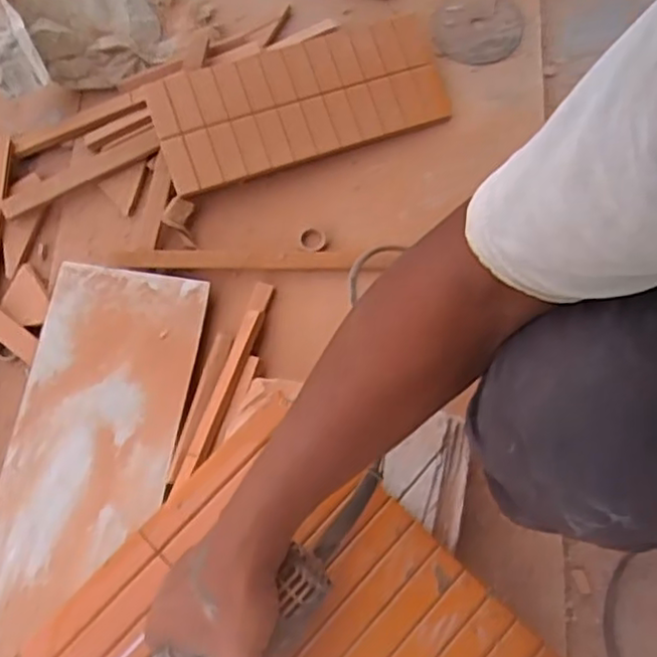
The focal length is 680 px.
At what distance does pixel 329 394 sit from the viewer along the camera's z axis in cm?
38.0

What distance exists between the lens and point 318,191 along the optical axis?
708 mm

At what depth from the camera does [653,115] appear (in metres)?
0.23

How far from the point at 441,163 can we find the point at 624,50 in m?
0.47

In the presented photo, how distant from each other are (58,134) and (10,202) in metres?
0.09

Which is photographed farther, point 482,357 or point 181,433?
point 181,433

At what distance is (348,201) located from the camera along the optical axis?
0.71m

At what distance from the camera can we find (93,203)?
2.405 feet

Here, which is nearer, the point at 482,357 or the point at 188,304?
the point at 482,357

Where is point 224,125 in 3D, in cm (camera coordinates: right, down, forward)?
(-10.4, -20.7, 69.7)

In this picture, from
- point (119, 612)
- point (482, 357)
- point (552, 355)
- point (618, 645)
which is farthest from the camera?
point (618, 645)

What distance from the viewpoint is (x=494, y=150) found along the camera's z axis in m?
0.72

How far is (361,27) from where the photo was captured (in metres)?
0.74

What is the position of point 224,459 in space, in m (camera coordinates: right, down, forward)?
(-0.080, 0.103, 0.535)

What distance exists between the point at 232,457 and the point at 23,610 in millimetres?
249

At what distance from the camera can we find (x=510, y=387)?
0.33m

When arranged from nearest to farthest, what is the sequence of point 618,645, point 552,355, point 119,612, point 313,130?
point 552,355 → point 119,612 → point 618,645 → point 313,130

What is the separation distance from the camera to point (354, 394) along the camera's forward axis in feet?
1.22

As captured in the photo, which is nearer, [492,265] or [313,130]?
[492,265]

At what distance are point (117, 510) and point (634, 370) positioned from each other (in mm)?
489

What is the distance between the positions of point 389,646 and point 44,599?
315 millimetres

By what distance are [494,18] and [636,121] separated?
0.58 meters

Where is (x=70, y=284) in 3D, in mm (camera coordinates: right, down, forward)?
(-254, -44, 688)
